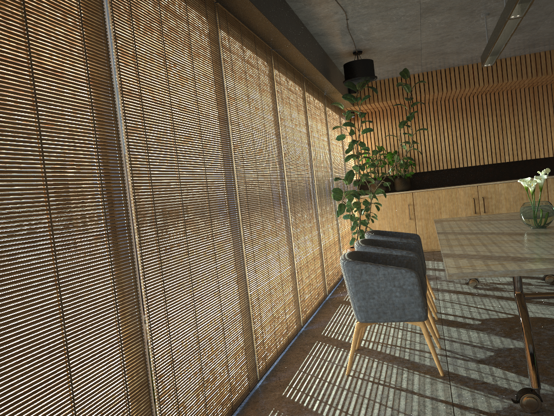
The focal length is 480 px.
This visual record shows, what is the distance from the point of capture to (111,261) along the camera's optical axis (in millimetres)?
2233

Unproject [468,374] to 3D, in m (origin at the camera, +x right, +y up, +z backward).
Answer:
(1.45, -1.26, -3.64)

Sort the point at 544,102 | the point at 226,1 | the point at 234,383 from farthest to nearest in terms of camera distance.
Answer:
the point at 544,102, the point at 226,1, the point at 234,383

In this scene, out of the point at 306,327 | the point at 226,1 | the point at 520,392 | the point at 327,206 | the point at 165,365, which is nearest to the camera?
the point at 165,365

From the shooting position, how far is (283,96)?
216 inches

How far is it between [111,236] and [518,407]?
2.69m

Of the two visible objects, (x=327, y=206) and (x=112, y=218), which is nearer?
(x=112, y=218)

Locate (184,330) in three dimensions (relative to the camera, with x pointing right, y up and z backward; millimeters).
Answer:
(-542, -716, -2817)

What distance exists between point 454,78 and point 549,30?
76.5 inches

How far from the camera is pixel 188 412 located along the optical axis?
2766 mm

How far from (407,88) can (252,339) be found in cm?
539

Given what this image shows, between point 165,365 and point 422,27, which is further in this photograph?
point 422,27

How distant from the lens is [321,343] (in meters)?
4.74

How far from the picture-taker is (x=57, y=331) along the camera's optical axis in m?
1.87

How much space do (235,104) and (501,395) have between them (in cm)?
291

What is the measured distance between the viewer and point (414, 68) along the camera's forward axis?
8701mm

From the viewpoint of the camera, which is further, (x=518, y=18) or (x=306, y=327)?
(x=306, y=327)

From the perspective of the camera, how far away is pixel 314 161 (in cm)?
666

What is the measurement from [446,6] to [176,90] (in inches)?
162

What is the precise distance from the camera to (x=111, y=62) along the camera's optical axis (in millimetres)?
2431

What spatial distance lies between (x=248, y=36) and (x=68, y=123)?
2.78m

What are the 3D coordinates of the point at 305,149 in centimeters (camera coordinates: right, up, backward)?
(40, 81, -662)

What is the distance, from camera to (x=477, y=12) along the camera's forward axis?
237 inches
